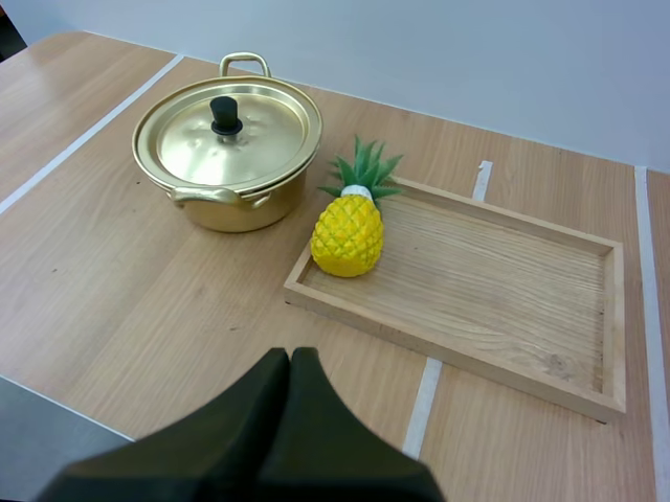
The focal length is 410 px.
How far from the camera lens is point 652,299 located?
0.354 metres

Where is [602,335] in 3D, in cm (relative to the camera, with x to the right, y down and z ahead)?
(21.4, 6.5, 32.4)

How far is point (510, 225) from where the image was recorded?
1.262 ft

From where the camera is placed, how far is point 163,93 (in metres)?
0.526

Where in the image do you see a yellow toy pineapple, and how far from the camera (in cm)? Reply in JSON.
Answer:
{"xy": [347, 235], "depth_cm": 30.9}

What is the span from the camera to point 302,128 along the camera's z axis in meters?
0.379

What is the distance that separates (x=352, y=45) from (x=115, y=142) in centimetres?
29.9

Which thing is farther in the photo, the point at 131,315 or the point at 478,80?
the point at 478,80

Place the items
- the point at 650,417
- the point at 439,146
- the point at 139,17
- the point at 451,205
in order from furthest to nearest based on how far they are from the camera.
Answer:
the point at 139,17, the point at 439,146, the point at 451,205, the point at 650,417

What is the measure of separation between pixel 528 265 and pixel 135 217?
0.378 meters

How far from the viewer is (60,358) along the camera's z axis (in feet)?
1.035

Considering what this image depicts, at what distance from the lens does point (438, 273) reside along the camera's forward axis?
35.7 centimetres

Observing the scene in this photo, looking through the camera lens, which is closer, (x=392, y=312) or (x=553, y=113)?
(x=392, y=312)

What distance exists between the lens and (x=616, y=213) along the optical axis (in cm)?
41.4

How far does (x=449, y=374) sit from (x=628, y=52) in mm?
348

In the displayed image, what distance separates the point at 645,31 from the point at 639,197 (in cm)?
16.0

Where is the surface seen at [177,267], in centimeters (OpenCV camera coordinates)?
(-14.5, 1.1, 36.7)

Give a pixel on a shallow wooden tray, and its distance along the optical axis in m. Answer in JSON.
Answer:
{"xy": [503, 281], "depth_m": 0.353}

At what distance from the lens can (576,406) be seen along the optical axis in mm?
292
